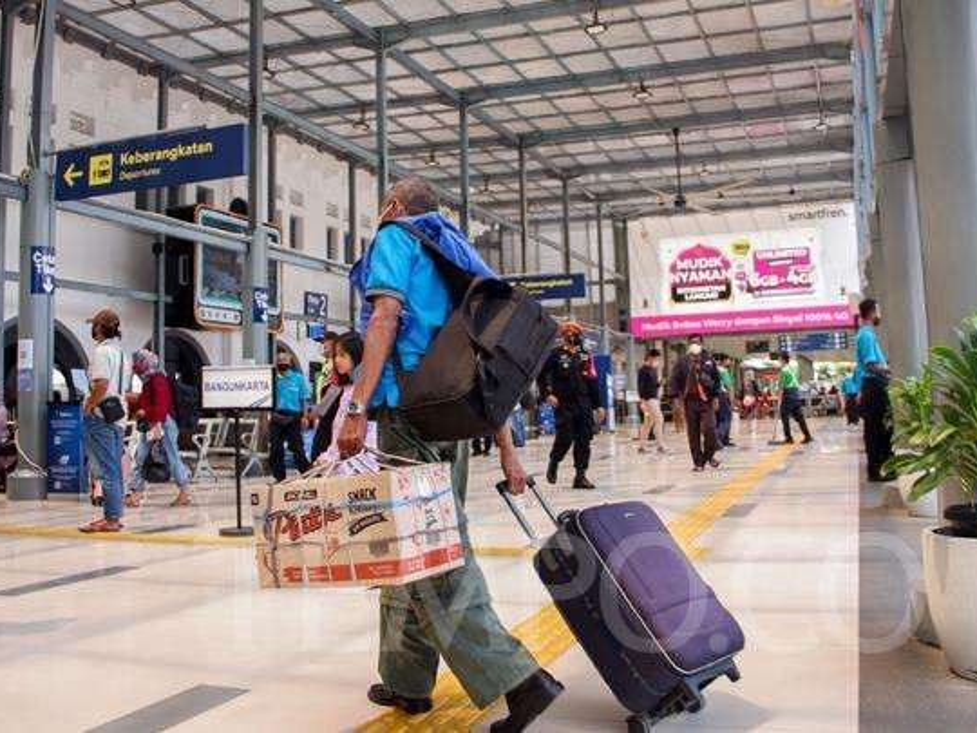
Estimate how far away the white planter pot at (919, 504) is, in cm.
600.0
